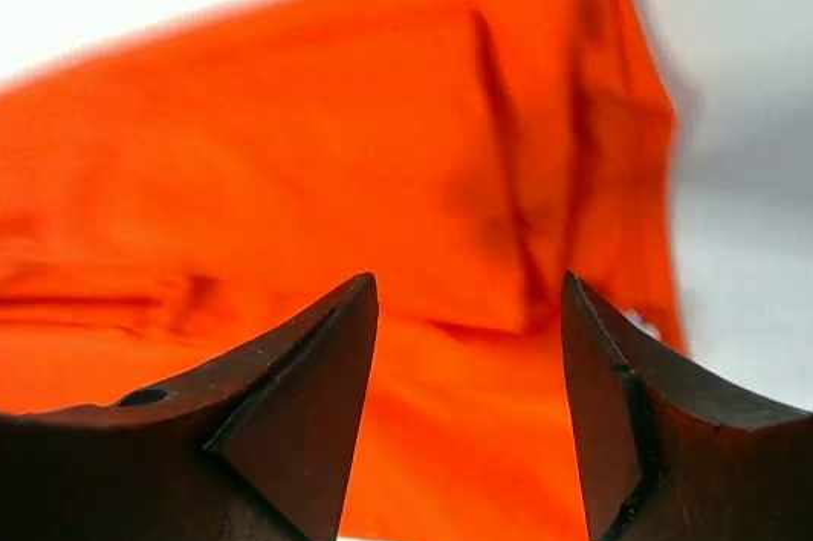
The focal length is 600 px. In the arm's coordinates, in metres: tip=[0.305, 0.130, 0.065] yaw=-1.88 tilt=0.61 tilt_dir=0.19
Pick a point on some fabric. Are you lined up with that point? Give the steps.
Fabric: pixel (442, 123)
Spot straight below the gripper: (504, 244)
Gap right in the image ~ -0.018 m
Gap up in the image ~ 0.035 m
Image right, in the arm's axes = (cos(yaw), sin(yaw)) = (cos(-1.88), sin(-1.88)) = (-0.304, -0.953)
Image up, in the arm's axes = (-sin(yaw), cos(yaw)) = (0.953, -0.304)
Move = gap right * image right + gap up * image up = -0.018 * (-0.304, -0.953) + 0.035 * (0.953, -0.304) = (0.039, 0.007) m
New position = tip + move = (0.305, 0.130) + (0.039, 0.007) = (0.344, 0.137) m
Length of the move = sqrt(0.039**2 + 0.007**2) = 0.040 m
Lined up (within 0.02 m)? 0.040 >= 0.02, so no
